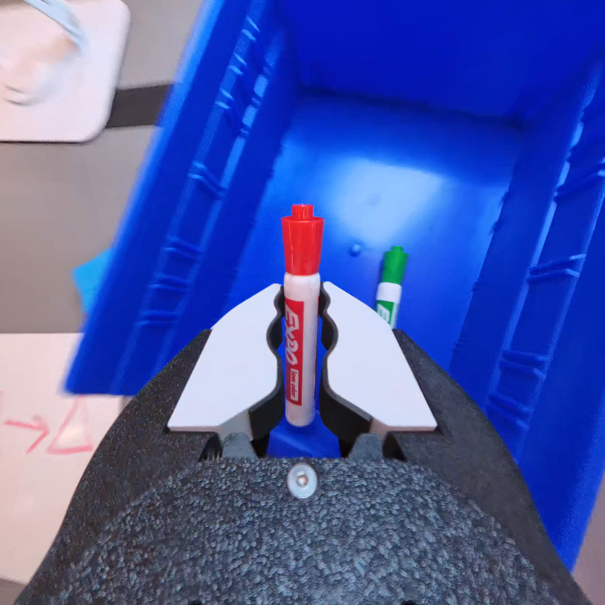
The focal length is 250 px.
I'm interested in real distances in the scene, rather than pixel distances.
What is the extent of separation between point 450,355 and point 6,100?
0.536 metres

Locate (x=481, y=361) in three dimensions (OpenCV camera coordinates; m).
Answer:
(0.106, 0.035, 0.150)

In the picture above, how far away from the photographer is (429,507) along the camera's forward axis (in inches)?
1.80

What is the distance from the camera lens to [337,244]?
20.9cm

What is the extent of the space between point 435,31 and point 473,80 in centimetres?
4.3

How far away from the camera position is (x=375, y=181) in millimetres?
207

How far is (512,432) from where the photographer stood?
0.374ft

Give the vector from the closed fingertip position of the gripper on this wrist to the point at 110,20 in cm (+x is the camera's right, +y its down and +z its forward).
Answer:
(-20.8, -29.7, 13.0)

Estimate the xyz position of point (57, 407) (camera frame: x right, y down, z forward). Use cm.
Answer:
(-23.8, 10.2, 24.6)

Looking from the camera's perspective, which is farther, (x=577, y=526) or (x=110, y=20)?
(x=110, y=20)

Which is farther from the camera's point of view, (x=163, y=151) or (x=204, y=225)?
(x=204, y=225)

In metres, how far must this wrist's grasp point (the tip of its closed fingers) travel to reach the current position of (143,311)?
0.094

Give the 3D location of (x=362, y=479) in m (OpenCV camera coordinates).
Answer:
(0.012, 0.034, 0.049)

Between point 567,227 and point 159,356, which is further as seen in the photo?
point 159,356

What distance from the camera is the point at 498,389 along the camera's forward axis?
13.1cm

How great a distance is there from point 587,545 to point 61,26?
0.615 m

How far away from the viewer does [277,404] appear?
73mm

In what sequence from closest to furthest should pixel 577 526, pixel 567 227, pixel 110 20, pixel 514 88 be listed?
pixel 577 526 < pixel 567 227 < pixel 514 88 < pixel 110 20

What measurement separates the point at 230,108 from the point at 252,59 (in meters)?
0.039

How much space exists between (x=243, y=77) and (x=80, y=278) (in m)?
0.216

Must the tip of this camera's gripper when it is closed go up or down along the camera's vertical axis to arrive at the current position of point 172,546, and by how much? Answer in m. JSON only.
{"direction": "down", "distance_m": 0.048}

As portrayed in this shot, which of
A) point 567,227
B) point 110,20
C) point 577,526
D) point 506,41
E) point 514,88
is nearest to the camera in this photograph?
point 577,526

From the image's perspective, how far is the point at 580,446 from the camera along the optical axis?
0.292 feet

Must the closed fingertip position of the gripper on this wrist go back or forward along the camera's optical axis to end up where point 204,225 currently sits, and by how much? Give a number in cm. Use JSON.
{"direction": "forward", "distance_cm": 2.8}

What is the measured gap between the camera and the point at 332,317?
0.101 metres

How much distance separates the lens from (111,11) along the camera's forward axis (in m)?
0.275

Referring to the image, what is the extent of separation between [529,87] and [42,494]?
52.0 centimetres
